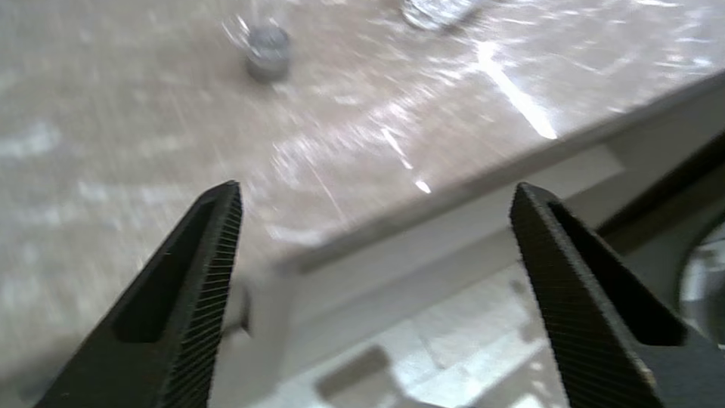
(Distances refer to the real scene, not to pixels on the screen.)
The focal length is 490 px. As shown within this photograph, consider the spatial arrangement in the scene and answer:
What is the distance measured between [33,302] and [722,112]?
0.916 metres

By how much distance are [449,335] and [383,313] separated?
6.35 inches

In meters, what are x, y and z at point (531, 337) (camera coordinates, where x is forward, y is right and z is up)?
(1.179, 0.400, -0.317)

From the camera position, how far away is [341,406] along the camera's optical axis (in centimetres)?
102.4

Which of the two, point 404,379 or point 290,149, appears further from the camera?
point 404,379

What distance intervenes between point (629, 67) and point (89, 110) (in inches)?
16.44

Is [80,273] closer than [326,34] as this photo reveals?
Yes

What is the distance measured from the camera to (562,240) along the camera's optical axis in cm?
10.2

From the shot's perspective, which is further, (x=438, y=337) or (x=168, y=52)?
(x=438, y=337)

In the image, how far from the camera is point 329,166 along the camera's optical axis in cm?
31.9

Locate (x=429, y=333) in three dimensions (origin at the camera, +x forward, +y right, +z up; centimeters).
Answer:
(113.8, 15.2, -29.9)

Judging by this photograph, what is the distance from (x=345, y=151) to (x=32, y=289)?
0.197 meters

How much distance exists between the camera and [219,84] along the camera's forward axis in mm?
336

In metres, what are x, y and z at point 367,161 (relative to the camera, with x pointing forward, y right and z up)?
(0.327, 0.002, 0.028)

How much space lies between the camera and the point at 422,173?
0.332m

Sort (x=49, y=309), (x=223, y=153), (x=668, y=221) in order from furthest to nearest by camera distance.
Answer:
(x=668, y=221), (x=223, y=153), (x=49, y=309)

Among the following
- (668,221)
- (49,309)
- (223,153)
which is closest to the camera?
(49,309)

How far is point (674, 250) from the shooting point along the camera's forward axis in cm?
93.1

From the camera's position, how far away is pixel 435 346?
1.124 metres

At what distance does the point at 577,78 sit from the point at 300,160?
24.1cm

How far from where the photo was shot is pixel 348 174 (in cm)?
32.0

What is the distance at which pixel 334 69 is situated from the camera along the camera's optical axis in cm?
36.2

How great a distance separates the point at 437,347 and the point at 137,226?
3.137ft
